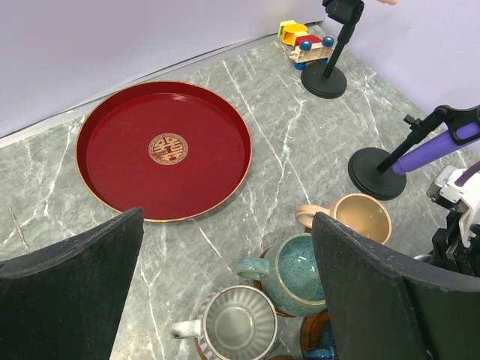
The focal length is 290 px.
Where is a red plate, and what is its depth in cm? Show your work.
Location: (163, 148)
Opposite edges: (76, 151), (251, 151)
Size in pixels = 251 - 76 = 175 px
True size ≈ 30.0 cm
Distance = focal length * true size / size in pixels = 290 * 30.0 / 175 = 49.7 cm
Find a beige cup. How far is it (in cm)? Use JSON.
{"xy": [357, 210], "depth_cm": 46.5}
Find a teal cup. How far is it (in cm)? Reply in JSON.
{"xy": [287, 271], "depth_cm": 44.1}
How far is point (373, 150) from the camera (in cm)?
58.8
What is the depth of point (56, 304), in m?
0.079
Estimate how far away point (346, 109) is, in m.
0.659
